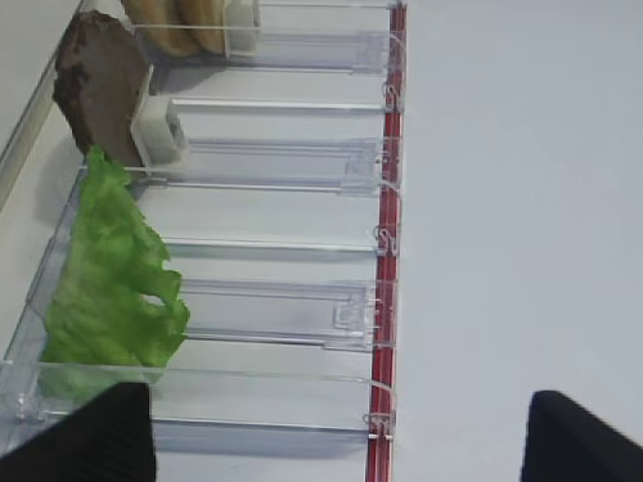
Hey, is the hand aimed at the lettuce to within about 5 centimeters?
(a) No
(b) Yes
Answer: (a) No
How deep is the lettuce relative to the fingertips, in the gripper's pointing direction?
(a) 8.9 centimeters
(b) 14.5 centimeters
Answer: (b) 14.5 centimeters
